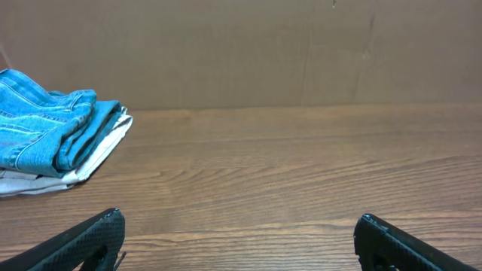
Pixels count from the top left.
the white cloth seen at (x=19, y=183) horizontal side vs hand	Left.
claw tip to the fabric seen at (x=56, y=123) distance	416 millimeters.
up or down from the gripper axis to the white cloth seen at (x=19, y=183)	Down.
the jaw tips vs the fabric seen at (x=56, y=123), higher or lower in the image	Lower.
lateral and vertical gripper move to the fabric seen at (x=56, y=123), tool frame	Left by 295 millimeters, down by 79 millimeters.
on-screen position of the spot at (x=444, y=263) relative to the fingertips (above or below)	Below.
